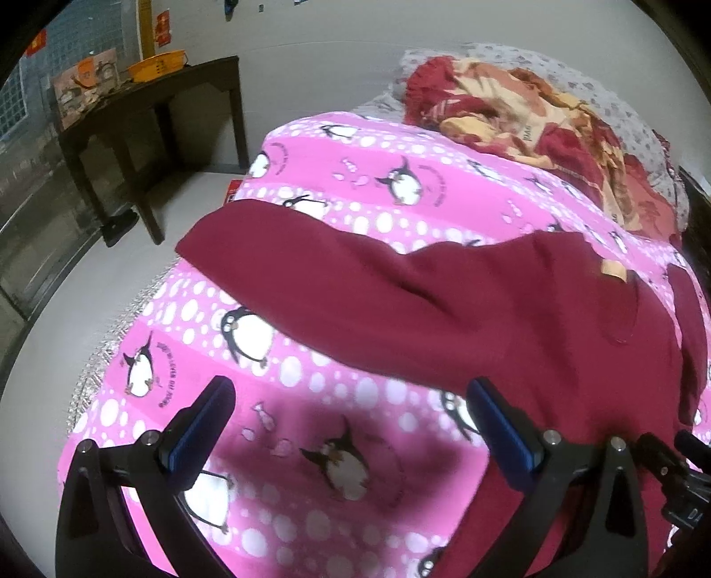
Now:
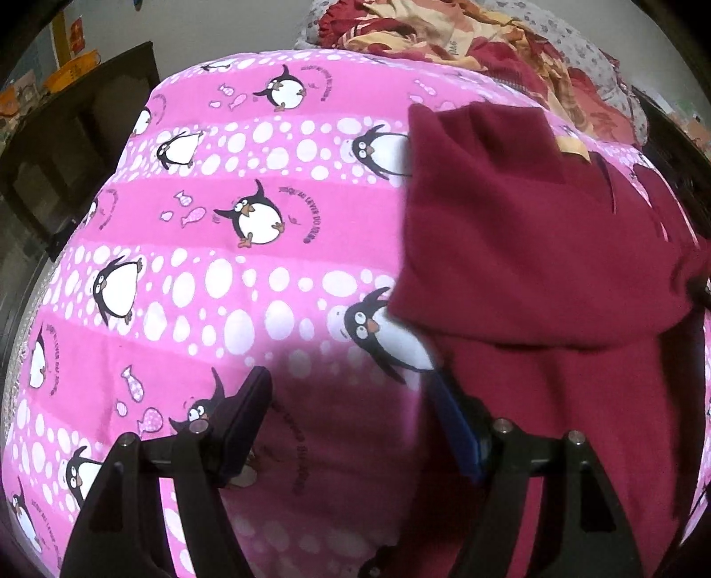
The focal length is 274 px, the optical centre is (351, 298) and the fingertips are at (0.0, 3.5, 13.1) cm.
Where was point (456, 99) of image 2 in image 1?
[535, 221]
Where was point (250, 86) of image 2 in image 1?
[373, 170]
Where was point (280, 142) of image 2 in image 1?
[399, 237]
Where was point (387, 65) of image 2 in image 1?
[487, 177]
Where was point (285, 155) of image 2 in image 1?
[403, 250]
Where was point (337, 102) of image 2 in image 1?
[447, 211]
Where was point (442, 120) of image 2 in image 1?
[523, 248]
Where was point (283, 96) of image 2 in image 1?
[403, 190]
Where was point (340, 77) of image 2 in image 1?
[451, 185]
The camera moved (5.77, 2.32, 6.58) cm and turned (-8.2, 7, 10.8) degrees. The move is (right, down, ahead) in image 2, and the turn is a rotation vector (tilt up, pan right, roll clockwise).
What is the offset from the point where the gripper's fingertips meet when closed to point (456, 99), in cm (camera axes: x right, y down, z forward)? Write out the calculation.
Same point in image 1: (535, 221)
Lens distortion: too large to triangulate
Depth by eye ~ 18.3 cm
Right of the camera ~ 9.4 cm
Down from the camera ~ -17.7 cm
Offset = (right, down, depth) - fingertips = (9.4, -17.7, 18.3) - (0.0, 3.5, 13.1) = (9.4, -21.2, 5.2) cm
Between the fingers? no
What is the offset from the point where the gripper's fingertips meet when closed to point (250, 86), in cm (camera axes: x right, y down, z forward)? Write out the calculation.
Same point in image 1: (373, 170)
Lens distortion: too large to triangulate
Depth by eye ~ 19.1 cm
Right of the camera ~ -9.6 cm
Down from the camera ~ -20.3 cm
Offset = (right, down, depth) - fingertips = (-9.6, -20.3, 19.1) - (0.0, 3.5, 13.1) = (-9.6, -23.8, 6.0) cm
Between the fingers? no
